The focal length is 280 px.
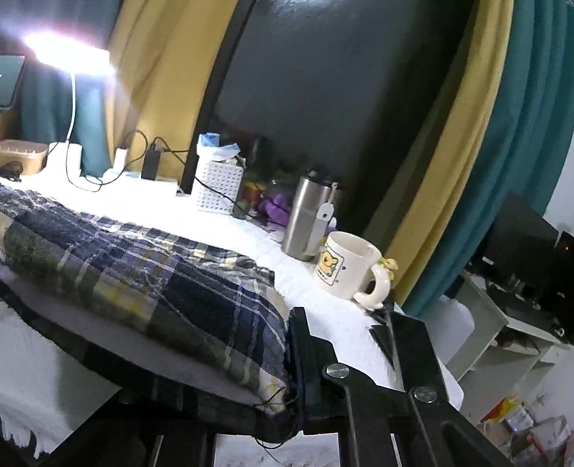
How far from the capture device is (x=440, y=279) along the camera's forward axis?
0.792 m

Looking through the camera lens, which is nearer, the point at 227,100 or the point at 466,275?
the point at 227,100

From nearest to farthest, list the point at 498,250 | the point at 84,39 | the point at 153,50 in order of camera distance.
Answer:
the point at 84,39
the point at 153,50
the point at 498,250

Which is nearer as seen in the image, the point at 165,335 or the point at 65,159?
the point at 165,335

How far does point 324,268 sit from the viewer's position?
0.456m

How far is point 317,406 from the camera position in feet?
0.212

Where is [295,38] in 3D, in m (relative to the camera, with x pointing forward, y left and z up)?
(0.610, -0.028, 0.507)

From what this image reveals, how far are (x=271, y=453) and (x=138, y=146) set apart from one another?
679 millimetres

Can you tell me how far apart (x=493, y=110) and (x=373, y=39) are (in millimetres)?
401

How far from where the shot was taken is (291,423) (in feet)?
0.215

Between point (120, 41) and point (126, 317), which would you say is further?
point (120, 41)

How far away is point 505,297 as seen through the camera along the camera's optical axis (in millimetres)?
855

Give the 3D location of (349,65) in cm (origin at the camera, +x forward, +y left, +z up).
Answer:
(67.2, -17.5, 46.6)

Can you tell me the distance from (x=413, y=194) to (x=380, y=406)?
2.548 feet

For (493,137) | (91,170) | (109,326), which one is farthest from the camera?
(493,137)

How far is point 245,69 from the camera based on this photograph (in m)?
0.611

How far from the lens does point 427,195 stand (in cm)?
68.4

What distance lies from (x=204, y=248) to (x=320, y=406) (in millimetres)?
345

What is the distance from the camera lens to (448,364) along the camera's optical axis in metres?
0.879

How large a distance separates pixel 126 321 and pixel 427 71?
968 mm

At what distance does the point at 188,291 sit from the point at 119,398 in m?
0.038

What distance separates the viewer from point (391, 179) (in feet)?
2.624

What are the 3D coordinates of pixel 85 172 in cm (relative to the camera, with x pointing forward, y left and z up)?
(56.4, 50.1, 16.0)
